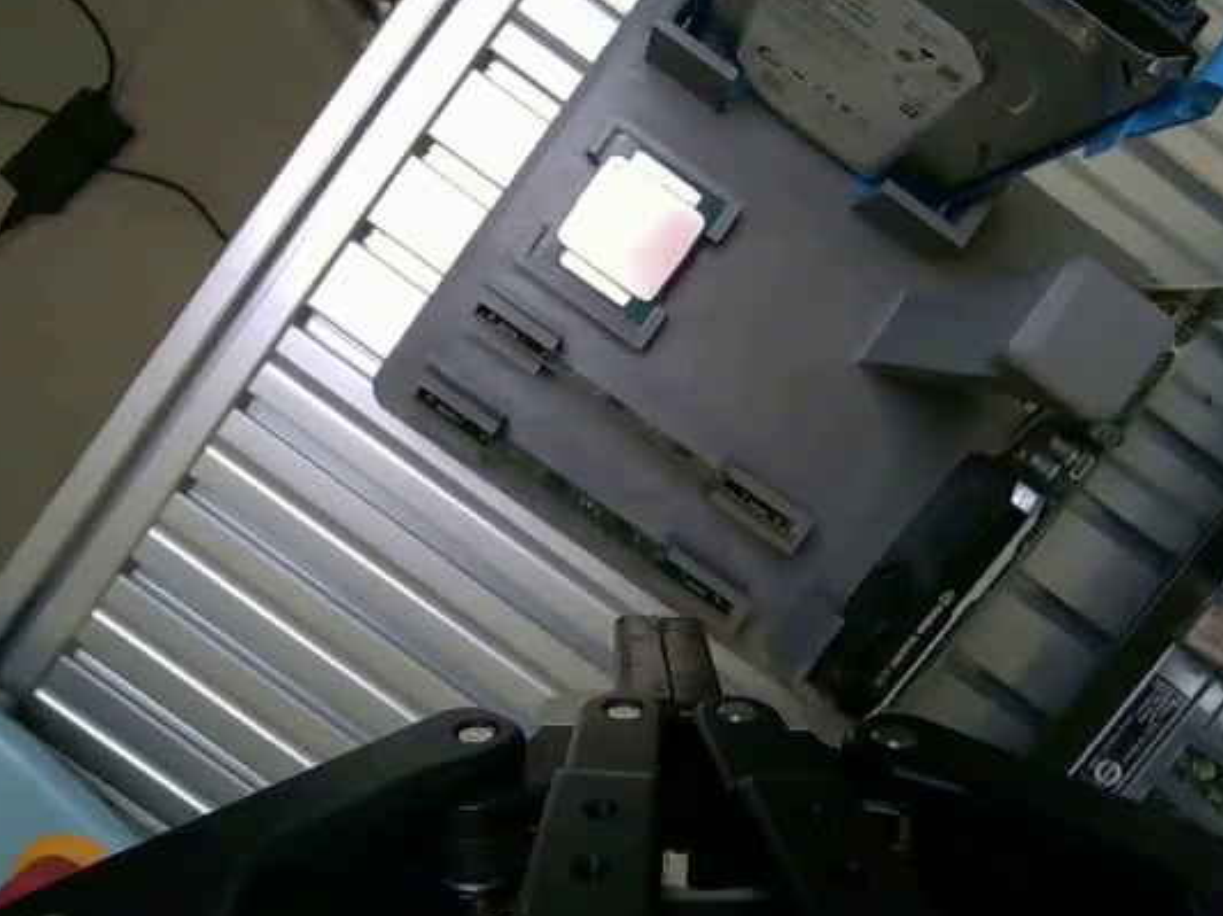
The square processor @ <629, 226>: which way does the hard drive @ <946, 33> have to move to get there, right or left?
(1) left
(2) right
(1)

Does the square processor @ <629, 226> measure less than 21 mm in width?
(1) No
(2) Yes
(1)

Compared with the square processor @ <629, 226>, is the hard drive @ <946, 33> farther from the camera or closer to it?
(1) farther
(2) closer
(2)

